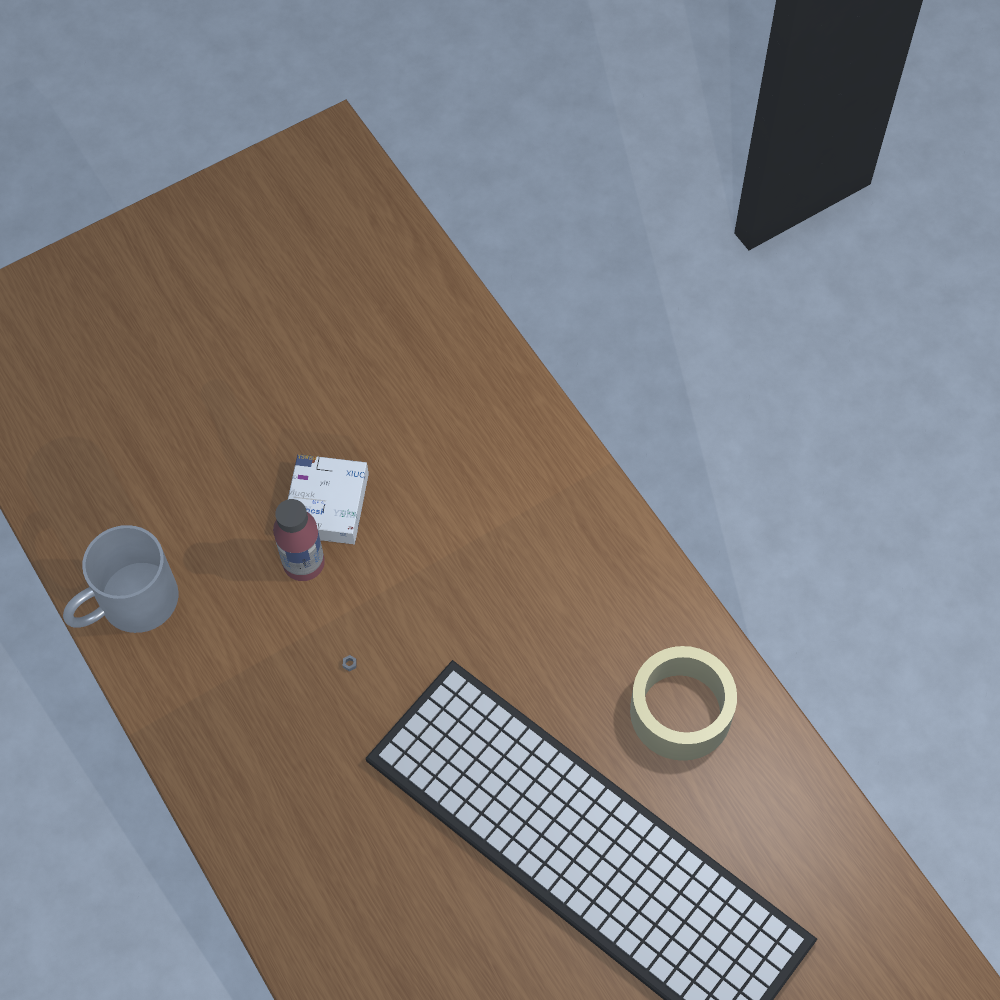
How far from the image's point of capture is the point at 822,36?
2.667 m

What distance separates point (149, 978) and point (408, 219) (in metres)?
1.202

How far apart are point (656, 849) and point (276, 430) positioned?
0.595 meters

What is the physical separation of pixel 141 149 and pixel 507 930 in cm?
198.5

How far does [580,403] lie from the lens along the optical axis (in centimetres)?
297.2

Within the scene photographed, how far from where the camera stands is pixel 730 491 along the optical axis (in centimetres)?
289.5

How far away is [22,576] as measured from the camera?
2840 mm

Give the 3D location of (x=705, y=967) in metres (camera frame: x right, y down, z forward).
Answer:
(0.186, 0.423, 1.619)

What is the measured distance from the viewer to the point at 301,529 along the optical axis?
1728mm

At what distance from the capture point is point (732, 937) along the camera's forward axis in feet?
5.342

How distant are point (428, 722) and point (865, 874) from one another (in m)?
0.435

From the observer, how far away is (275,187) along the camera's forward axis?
203.5cm

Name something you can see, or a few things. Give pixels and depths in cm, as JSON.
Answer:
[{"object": "bottle", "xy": [298, 541], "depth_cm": 173.8}, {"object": "mug", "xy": [124, 574], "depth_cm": 181.4}]

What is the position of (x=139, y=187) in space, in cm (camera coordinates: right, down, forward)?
(-64.0, -55.5, 318.2)

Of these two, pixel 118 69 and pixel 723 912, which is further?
pixel 118 69

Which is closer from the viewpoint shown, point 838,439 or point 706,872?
point 706,872

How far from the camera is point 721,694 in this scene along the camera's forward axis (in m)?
1.723
